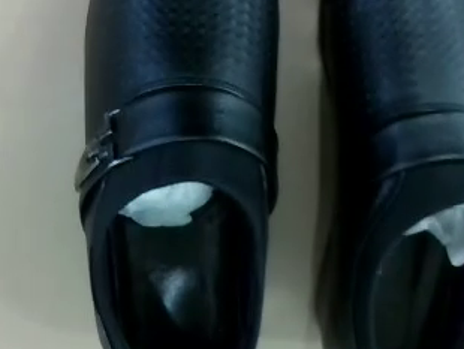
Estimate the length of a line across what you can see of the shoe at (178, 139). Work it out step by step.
Physical span ~ 7.3 cm
Endpoints: (88, 138), (275, 142)
Apparent span = sqrt((275 - 88)**2 + (142 - 138)**2) = 187 px
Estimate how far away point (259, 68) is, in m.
0.21
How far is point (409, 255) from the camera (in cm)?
23.5
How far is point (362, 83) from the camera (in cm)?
21.9
